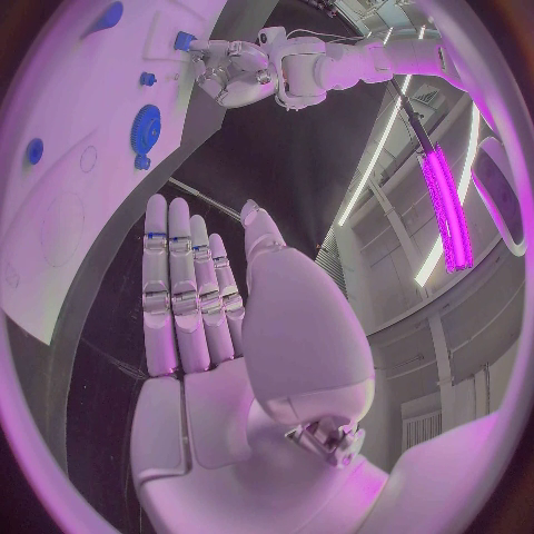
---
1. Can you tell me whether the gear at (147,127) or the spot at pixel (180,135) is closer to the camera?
The gear at (147,127).
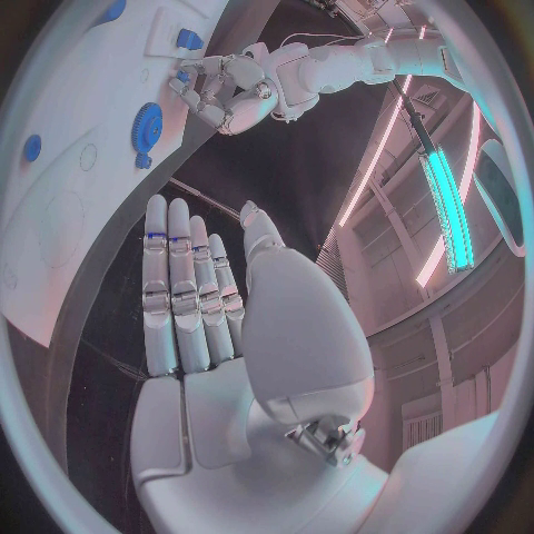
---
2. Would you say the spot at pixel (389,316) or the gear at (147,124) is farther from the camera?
The spot at pixel (389,316).
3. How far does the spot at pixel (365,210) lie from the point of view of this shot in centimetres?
254 cm.
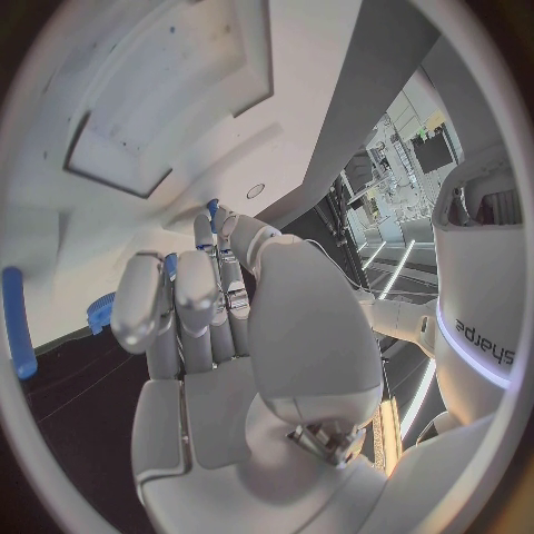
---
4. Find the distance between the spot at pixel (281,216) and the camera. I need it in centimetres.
41 cm.
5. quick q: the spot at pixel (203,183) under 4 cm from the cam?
No.
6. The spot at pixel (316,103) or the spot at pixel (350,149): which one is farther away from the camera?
The spot at pixel (350,149).
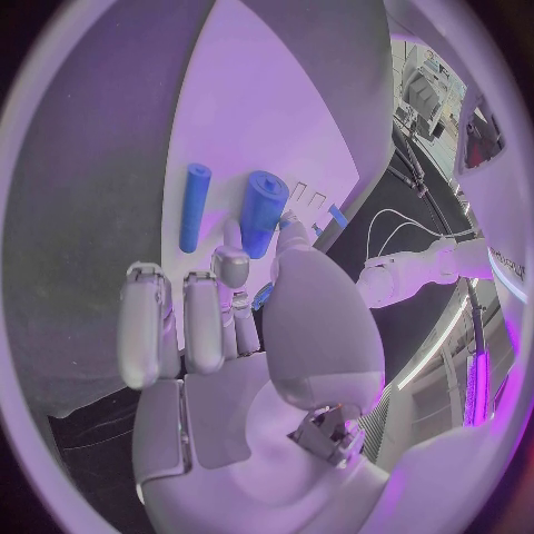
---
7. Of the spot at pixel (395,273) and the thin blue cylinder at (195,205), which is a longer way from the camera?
The spot at pixel (395,273).
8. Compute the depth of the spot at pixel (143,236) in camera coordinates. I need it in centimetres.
9 cm.
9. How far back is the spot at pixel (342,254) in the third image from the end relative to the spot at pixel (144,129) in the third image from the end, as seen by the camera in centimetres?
184 cm.
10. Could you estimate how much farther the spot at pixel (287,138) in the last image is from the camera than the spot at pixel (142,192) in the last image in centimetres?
4 cm.
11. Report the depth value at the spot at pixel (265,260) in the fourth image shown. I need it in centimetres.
25 cm.
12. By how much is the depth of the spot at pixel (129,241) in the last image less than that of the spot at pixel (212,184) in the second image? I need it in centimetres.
86 cm.
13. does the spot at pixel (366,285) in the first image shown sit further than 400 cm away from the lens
No.
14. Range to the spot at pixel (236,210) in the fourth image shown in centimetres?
13 cm.
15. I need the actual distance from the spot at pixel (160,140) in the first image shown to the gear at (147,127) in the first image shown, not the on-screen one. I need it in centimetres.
8 cm.
